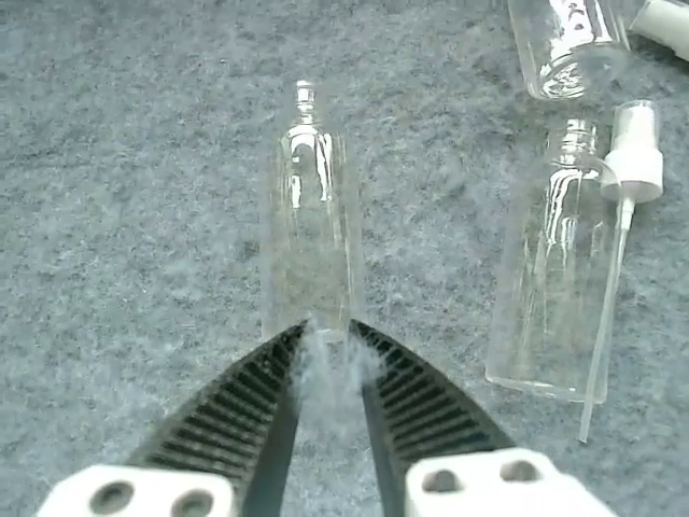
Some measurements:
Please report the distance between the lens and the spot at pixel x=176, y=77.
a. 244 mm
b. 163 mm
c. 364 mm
a. 244 mm
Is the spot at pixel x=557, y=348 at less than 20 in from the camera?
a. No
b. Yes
b. Yes
